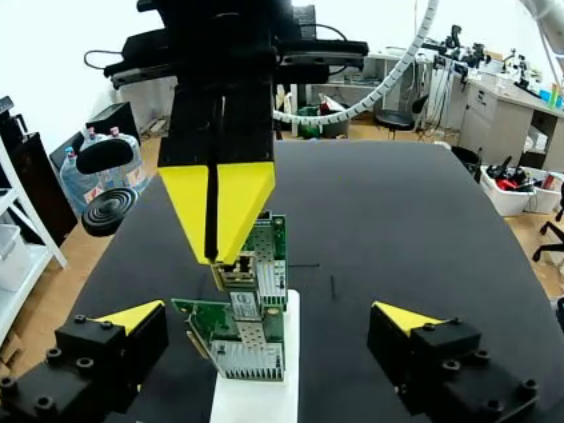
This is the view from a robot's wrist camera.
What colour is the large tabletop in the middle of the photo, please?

The large tabletop is dark grey, close to black.

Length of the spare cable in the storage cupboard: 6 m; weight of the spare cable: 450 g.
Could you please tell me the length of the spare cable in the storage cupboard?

The spare cable in the storage cupboard is 6 m long.

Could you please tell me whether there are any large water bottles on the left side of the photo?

Yes, there are large clear bluish water bottles on the left side.

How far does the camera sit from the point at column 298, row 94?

228.2 cm.

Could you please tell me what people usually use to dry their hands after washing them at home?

People usually use a hand towel to dry their hands at home.

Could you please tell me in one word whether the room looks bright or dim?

Bright

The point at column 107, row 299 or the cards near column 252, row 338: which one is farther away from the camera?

The point at column 107, row 299.

